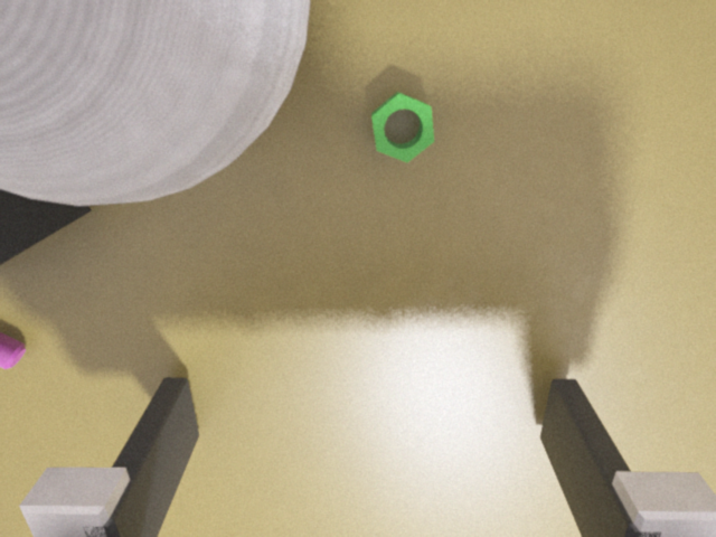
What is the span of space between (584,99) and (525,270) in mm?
43

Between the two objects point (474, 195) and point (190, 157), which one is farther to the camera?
point (474, 195)

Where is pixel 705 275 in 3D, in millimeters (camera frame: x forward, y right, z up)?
(126, 91, -2)

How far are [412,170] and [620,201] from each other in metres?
0.052

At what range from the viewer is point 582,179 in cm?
11.6

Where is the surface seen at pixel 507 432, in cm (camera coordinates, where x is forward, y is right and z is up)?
(14.8, 4.6, -5.0)

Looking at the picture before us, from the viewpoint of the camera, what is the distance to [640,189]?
11.7 cm

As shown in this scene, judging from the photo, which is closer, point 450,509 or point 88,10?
point 88,10

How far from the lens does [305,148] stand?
11.3 centimetres

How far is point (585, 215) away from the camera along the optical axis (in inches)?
4.72

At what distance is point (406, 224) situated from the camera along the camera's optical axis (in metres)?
0.121

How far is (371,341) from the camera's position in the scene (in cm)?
13.5

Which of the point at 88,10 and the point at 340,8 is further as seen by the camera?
the point at 340,8

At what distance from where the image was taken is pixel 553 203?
0.389 ft

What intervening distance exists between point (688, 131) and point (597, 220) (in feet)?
0.090

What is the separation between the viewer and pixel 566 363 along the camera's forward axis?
0.138 metres

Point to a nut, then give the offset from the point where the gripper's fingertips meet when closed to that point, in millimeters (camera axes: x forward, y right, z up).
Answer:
(418,139), offset (-35, 10, 69)

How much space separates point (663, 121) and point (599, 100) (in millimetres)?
16
